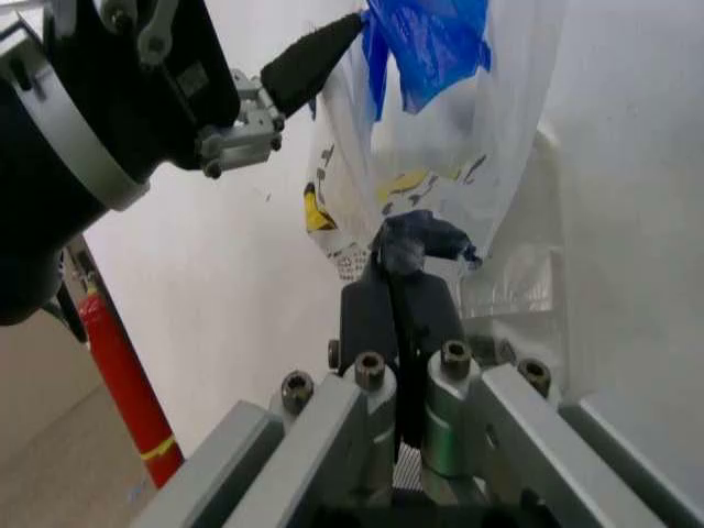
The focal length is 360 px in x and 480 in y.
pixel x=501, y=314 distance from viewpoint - 38 cm.
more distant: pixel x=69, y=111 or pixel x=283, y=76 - Pixel x=283, y=76.
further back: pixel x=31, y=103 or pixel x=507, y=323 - Pixel x=507, y=323.
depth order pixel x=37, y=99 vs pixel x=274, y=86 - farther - Pixel x=274, y=86.
